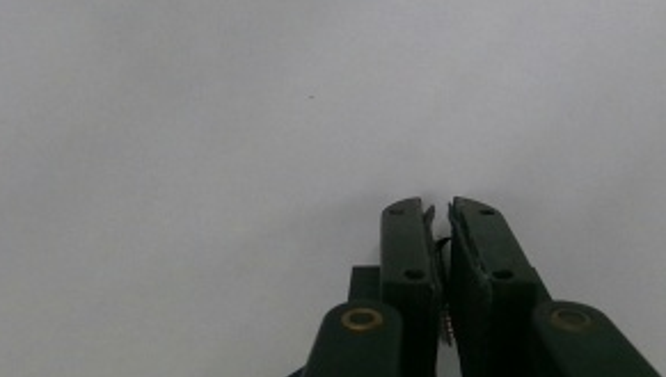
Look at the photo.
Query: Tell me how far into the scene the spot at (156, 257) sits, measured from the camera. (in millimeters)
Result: 114mm
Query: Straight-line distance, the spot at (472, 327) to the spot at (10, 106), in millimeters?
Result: 112mm
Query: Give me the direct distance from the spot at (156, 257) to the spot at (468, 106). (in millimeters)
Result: 78mm
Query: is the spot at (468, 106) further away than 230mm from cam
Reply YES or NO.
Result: NO
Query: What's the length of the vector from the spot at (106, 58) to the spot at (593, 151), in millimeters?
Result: 114mm
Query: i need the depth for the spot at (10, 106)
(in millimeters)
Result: 121mm
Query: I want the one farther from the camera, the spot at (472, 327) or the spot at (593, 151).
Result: the spot at (593, 151)
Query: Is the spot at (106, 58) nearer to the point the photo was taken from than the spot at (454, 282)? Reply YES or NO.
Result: NO
